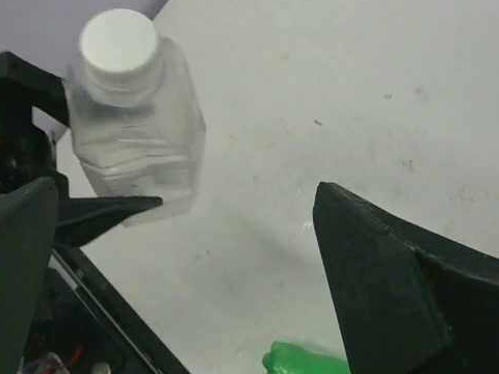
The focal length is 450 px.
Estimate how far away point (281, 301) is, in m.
0.52
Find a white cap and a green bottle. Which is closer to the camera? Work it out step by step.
White cap: at (117, 35), depth: about 22.4 cm
Green bottle: at (283, 363), depth: about 45.8 cm
Depths: 22.4 < 45.8
Answer: white cap
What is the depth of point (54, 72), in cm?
76.0
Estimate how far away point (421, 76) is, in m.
0.56
